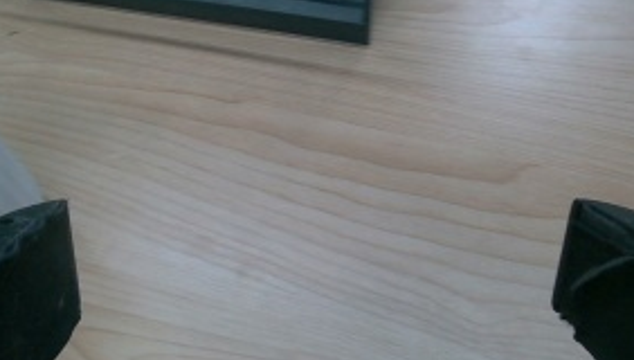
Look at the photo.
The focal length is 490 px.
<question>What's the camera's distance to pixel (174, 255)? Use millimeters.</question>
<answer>198</answer>
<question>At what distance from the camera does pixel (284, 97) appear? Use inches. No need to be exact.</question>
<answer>10</answer>
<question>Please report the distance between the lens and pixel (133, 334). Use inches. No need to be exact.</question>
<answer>7</answer>
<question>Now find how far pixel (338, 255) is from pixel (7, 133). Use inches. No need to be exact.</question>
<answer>7</answer>
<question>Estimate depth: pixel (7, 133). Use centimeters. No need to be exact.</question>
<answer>24</answer>
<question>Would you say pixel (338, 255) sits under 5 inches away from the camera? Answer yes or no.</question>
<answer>No.</answer>
